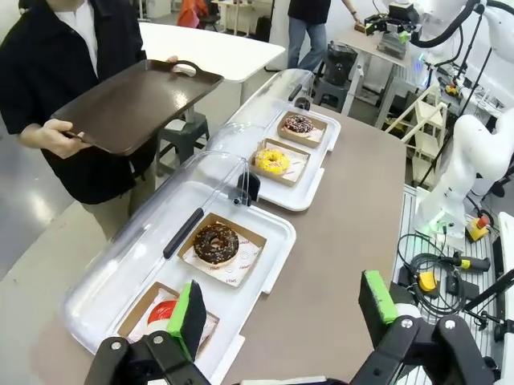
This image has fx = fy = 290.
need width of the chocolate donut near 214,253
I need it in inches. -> 3.5 inches
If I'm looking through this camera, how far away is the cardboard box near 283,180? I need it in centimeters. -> 73.8 centimeters
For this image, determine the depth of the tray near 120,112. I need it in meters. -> 0.603 meters
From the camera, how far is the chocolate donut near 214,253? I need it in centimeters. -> 57.1 centimeters
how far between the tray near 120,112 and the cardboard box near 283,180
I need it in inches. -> 16.9 inches
